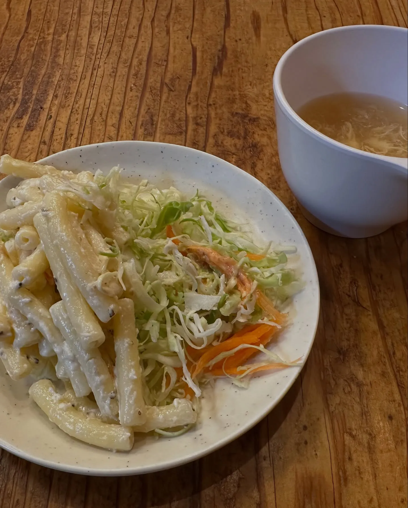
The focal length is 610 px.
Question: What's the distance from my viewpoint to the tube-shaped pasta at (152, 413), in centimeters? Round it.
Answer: roughly 31 cm

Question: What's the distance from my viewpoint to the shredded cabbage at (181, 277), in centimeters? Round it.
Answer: roughly 36 cm

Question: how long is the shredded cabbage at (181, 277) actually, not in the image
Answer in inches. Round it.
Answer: roughly 6 in

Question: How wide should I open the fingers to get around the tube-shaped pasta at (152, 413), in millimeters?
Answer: roughly 13 mm

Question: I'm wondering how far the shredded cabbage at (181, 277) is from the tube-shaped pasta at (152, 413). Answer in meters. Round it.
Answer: roughly 0.08 m

